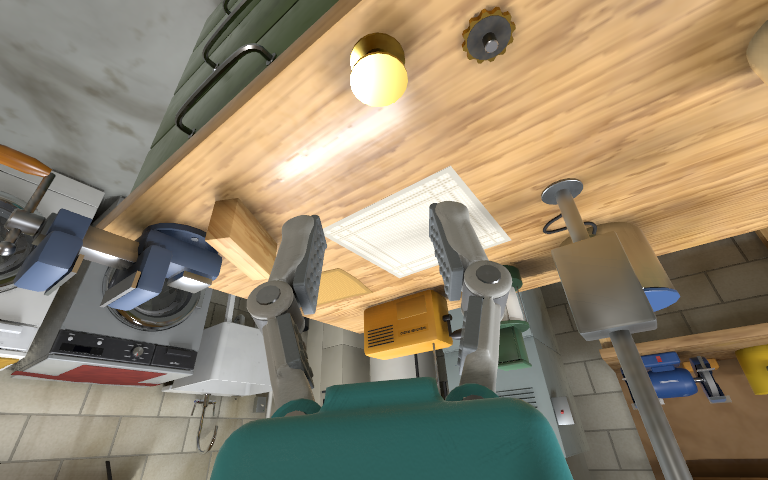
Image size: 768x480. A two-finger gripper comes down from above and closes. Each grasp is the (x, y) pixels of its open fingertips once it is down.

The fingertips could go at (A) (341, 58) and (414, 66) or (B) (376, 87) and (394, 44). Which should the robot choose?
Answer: A

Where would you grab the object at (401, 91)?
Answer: [[340, 68], [416, 62]]

